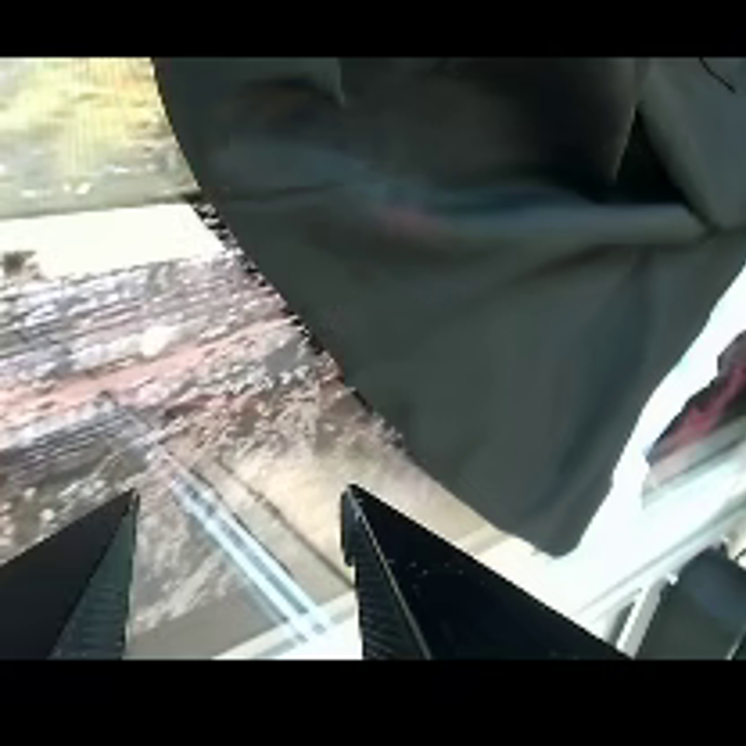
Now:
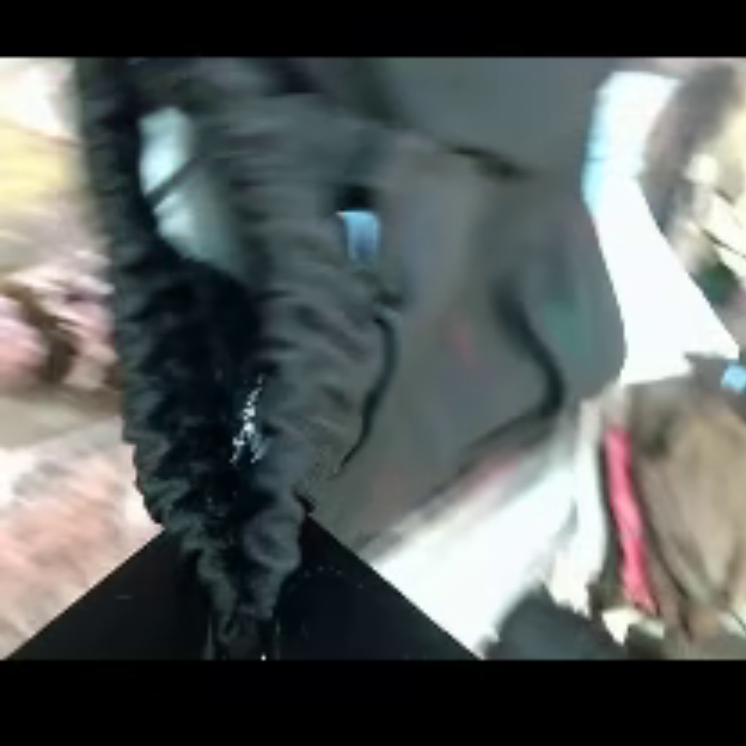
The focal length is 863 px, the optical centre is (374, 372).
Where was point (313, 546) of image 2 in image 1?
on the gripper
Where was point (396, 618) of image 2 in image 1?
on the gripper
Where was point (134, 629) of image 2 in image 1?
on the gripper
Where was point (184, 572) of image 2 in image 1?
on the gripper
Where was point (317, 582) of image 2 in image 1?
on the gripper
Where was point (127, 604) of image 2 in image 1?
on the gripper
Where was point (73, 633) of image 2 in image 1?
on the gripper
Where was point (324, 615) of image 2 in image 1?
on the gripper
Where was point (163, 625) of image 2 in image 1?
on the gripper
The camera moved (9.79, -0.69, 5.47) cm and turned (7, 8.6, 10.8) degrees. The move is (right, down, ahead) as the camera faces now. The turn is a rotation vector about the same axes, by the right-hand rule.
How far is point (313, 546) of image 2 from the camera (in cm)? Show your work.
Same point in image 1: it moves with the camera, so can't triangulate
Depth by eye ≈ 12.9 cm
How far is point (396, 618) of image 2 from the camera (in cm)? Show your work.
Same point in image 1: it moves with the camera, so can't triangulate
Depth by eye ≈ 10.9 cm
